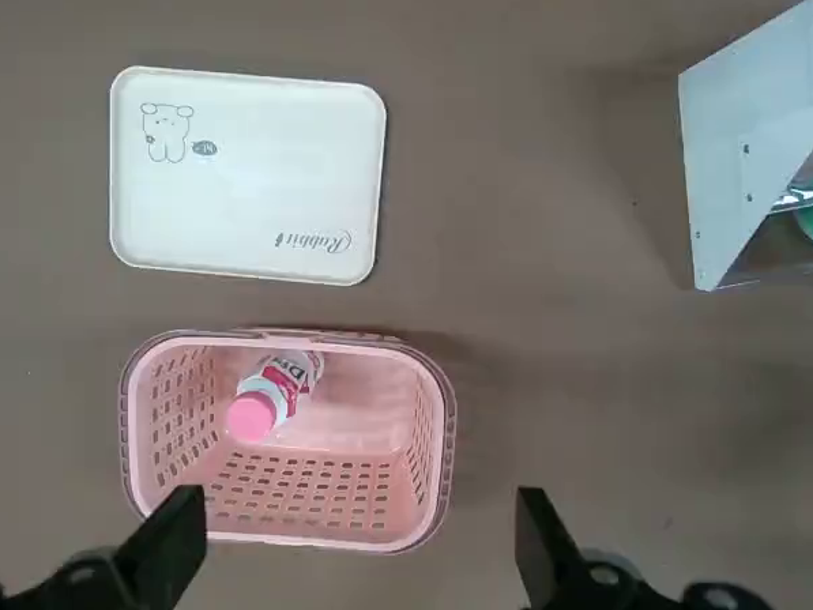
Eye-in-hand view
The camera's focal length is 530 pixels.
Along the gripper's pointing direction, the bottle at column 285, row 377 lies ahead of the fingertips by 0.33 m.
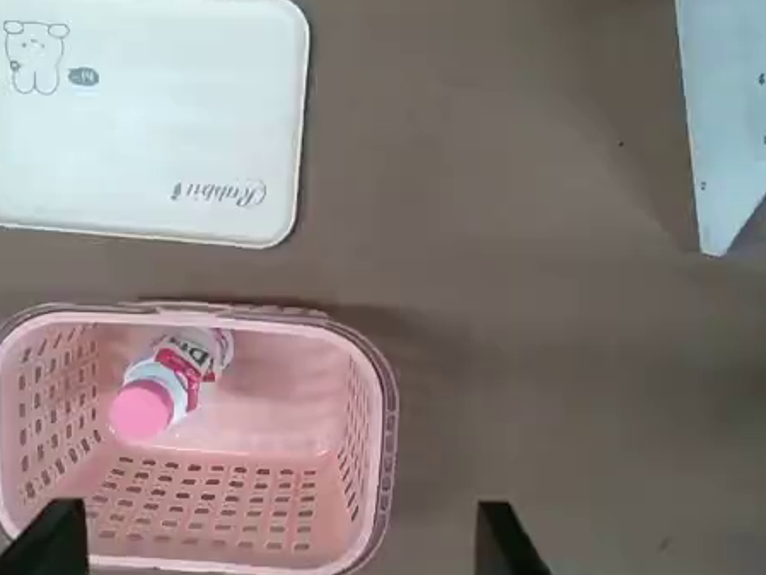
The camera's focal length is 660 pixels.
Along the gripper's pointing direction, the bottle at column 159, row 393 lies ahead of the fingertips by 0.28 m.
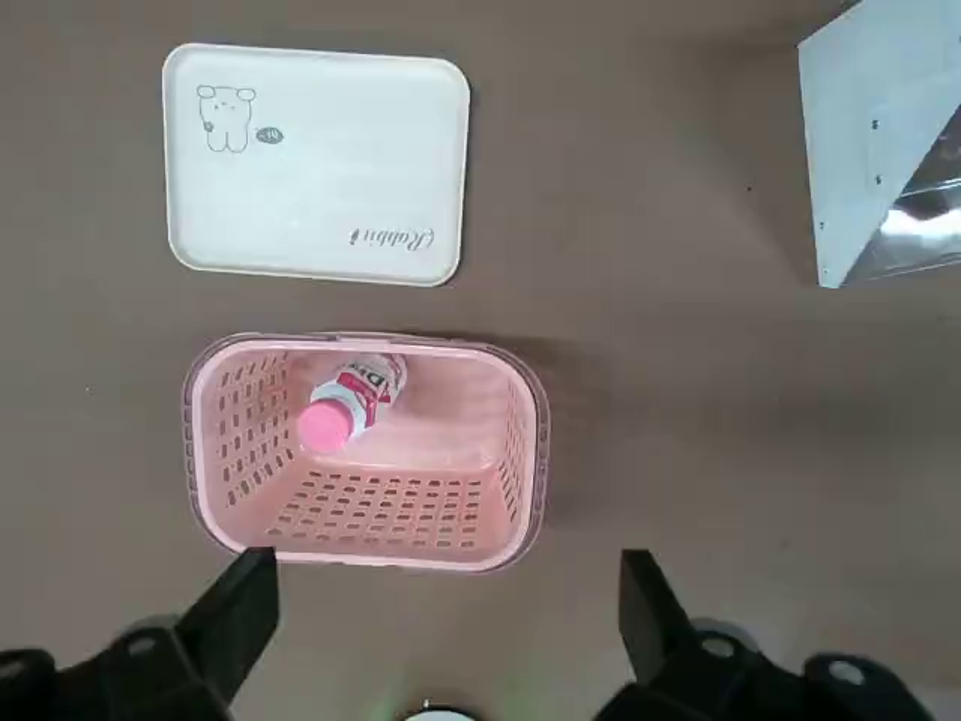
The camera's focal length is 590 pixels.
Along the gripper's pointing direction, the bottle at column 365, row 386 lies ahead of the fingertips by 0.34 m.
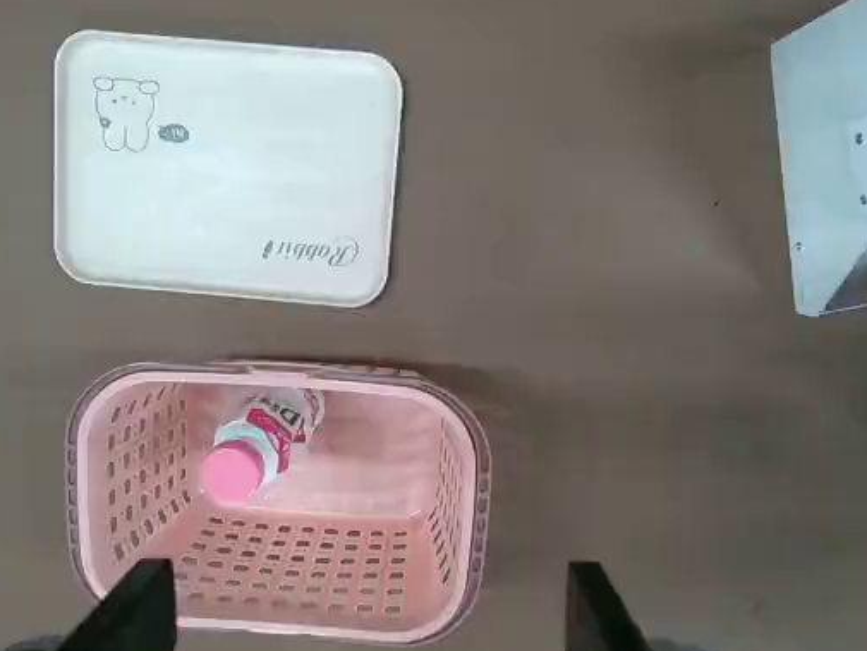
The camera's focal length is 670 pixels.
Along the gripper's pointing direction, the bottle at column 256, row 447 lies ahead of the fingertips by 0.29 m.
